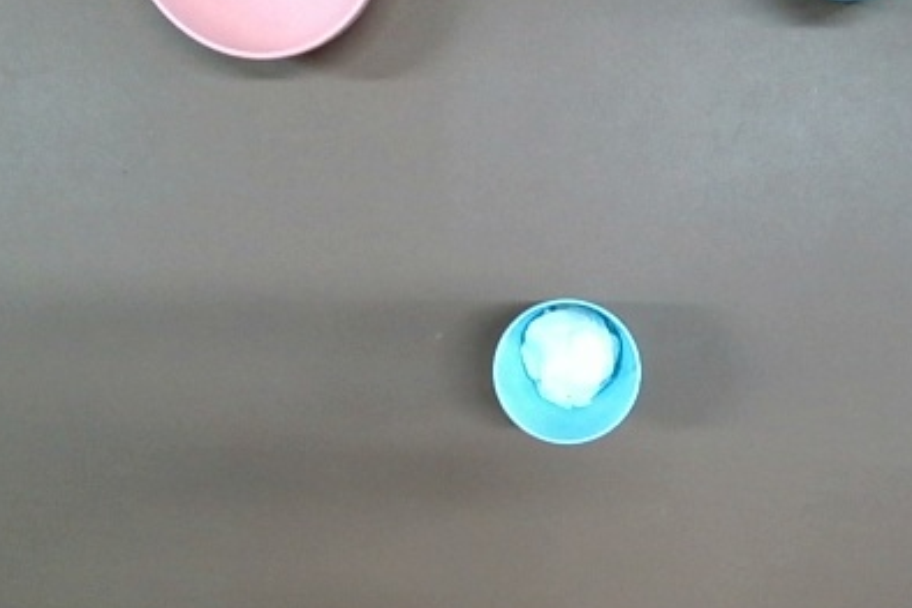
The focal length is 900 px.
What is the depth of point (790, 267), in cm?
53.3
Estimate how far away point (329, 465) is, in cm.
56.2
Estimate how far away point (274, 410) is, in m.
0.555
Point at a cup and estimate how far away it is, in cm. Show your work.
Location: (528, 380)
Edge pixels: (494, 372), (640, 372)
Size in the image = 640 - 494 = 146 px
Physical size: about 8.5 cm
Depth = focal length * physical size / size in the image = 900 * 8.5 / 146 = 52.4 cm
